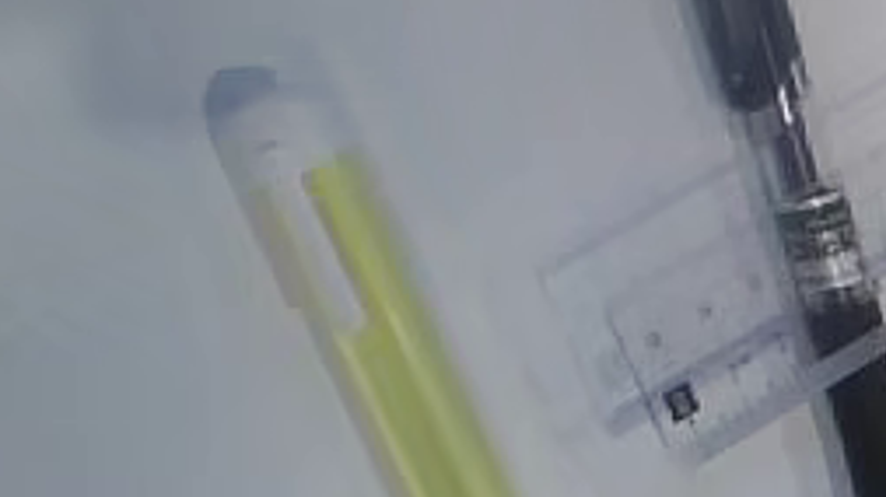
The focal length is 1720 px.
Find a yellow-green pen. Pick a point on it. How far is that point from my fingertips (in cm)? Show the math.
Where the fingertips would meet: pixel (422, 479), depth ≈ 12.0 cm
Yellow-green pen: pixel (435, 495), depth ≈ 25.8 cm
Ahead = object depth - fingertip depth = 25.8 - 12.0 = 13.8 cm
Right of the fingertips ≈ 0.5 cm
Down from the fingertips ≈ 3.8 cm
Straight-line distance = sqrt(ahead^2 + right^2 + down^2) = sqrt(13.8^2 + 0.5^2 + 3.8^2) = 14.3 cm
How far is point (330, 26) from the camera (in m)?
0.27
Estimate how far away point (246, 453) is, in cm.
25.3
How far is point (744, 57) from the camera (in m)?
0.28
